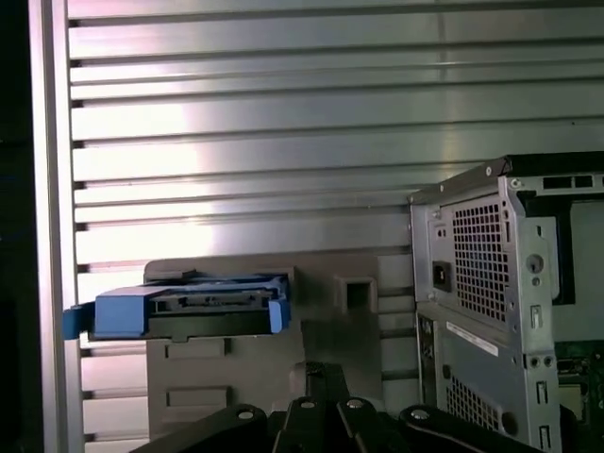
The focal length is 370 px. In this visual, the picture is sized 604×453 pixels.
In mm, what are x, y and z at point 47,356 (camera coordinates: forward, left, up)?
(346, 239, -117)

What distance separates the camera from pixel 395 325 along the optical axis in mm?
357

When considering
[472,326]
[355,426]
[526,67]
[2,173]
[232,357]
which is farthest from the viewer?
[2,173]

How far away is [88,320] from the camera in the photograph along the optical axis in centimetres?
19.7

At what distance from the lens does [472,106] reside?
1.200 feet

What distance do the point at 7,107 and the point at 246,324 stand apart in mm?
1375

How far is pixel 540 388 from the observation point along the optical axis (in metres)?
0.185

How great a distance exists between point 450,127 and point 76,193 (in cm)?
36.7

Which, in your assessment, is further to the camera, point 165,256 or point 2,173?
point 2,173

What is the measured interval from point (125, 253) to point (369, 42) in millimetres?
312

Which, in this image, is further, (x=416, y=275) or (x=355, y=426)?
(x=416, y=275)

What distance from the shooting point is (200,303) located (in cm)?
20.1

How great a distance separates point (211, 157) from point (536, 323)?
292mm

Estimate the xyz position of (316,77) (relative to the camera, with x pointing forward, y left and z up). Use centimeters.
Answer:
(36.2, -1.4, 14.9)

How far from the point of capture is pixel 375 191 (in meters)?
0.361

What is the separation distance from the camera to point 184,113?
1.178 feet

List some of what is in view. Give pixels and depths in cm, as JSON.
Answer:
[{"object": "disk", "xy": [184, 310], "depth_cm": 20.0}]

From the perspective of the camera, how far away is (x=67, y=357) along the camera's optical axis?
0.348 metres
